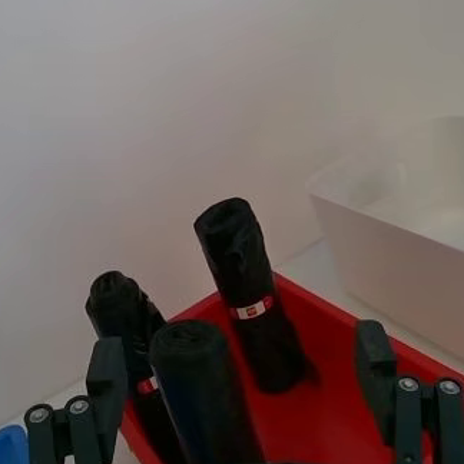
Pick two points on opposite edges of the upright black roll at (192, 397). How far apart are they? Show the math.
True size ≈ 3.9 cm
Opposite edges: (166, 406), (241, 383)
Apparent size = sqrt((241 - 166)^2 + (406 - 383)^2) = 78 px
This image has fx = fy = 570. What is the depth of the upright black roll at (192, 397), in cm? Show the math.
Depth = focal length * true size / apparent size = 570 * 3.9 / 78 = 28.5 cm
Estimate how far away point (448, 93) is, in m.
0.724
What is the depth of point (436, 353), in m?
0.440
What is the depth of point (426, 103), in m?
0.707
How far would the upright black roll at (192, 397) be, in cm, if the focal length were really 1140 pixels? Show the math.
Depth = focal length * true size / apparent size = 1140 * 3.9 / 78 = 57.0 cm
